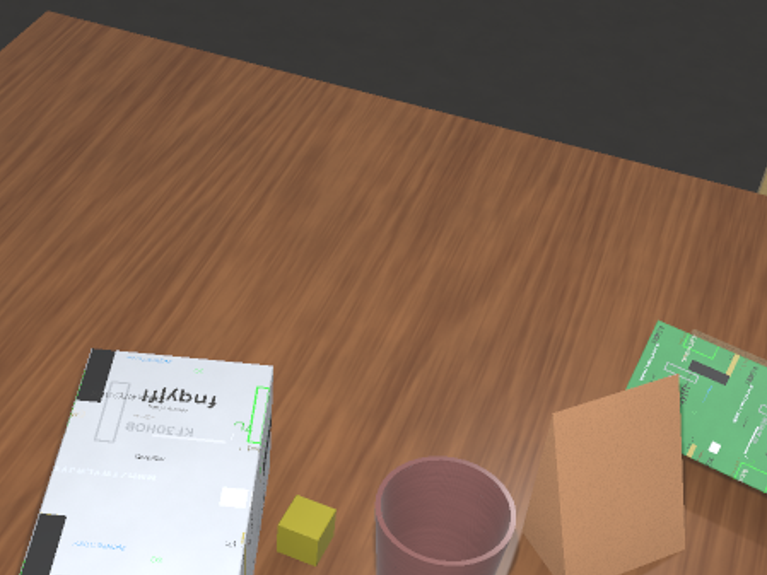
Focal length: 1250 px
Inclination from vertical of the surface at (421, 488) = 6°
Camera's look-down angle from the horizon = 40°
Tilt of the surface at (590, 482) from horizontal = 64°
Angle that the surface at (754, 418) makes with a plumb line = 40°
